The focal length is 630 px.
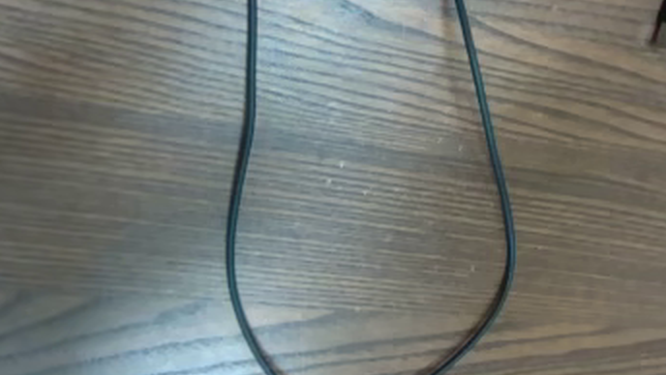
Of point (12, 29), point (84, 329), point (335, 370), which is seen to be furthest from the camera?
point (335, 370)

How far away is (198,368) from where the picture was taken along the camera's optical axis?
325 mm

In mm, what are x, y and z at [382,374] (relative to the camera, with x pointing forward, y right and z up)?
(351, 28, -105)

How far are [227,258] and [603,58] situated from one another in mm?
227

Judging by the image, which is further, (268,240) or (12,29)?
(268,240)

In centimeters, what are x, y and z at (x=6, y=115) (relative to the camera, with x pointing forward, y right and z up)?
(27.9, -14.1, 3.1)

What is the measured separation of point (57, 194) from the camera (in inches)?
11.46

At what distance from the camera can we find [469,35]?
316 millimetres

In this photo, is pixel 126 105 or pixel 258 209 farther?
pixel 258 209

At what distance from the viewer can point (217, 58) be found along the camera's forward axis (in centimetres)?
29.4

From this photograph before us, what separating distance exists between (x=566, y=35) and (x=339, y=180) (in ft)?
0.471

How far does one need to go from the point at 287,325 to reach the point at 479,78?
16.3 cm

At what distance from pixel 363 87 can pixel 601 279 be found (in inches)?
7.48

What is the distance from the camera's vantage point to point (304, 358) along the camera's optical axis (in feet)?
1.110

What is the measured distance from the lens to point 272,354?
1.094 ft

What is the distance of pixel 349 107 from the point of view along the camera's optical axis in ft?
1.026

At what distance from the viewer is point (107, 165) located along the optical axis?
0.293 meters

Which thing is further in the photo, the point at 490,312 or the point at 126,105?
the point at 490,312

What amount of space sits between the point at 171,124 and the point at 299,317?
0.119 meters

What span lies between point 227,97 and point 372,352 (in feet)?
0.522

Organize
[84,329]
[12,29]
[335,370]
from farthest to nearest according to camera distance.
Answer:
[335,370], [84,329], [12,29]

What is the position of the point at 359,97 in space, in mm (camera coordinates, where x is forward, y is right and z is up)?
(312, 13, 44)

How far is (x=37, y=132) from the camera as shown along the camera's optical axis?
283mm
